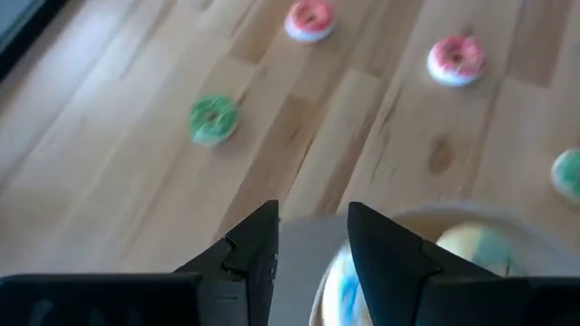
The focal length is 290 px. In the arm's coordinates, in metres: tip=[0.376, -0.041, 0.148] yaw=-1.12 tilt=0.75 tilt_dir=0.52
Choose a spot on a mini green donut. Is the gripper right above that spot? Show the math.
Mini green donut: pixel (214, 111)
Where the gripper would land: (317, 256)
Gap right in the picture ≈ -0.092 m
Gap up in the picture ≈ 0.129 m
Picture right, in the arm's axes = (cos(yaw), sin(yaw)) = (cos(-1.12), sin(-1.12)) = (0.436, -0.900)
Picture up, in the arm's axes = (-sin(yaw), cos(yaw)) = (0.900, 0.436)
Move = gap right × picture right + gap up × picture up = -0.092 × (0.436, -0.900) + 0.129 × (0.900, 0.436) = (0.076, 0.139) m
New position = tip + move = (0.376, -0.041) + (0.076, 0.139) = (0.452, 0.098) m
Distance to move = √(0.076² + 0.139²) = 0.158 m
Lined up (within 0.02 m)? 0.158 ≥ 0.02, so no
